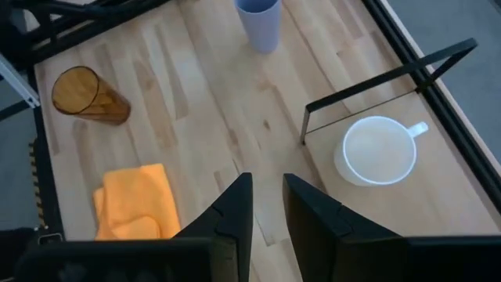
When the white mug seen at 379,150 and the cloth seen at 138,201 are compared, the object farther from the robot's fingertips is the cloth.
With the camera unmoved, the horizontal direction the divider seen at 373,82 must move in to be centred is left.
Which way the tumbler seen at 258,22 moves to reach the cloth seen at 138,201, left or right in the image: left.
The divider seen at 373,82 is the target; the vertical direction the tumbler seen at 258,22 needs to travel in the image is down.
